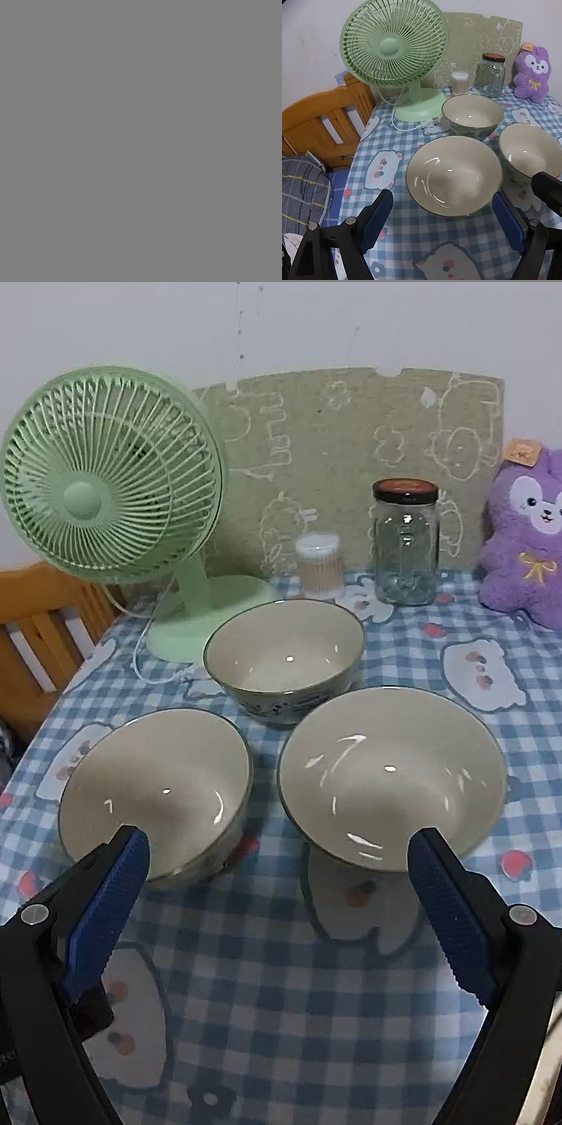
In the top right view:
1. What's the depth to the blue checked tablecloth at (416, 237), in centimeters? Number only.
18.6
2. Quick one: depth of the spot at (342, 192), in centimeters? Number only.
60.9
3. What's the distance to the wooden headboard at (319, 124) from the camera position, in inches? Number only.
22.5
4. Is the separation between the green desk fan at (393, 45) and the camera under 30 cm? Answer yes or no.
Yes.
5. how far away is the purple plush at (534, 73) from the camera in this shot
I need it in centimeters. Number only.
33.6
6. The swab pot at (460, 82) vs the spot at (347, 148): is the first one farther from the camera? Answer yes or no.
No.
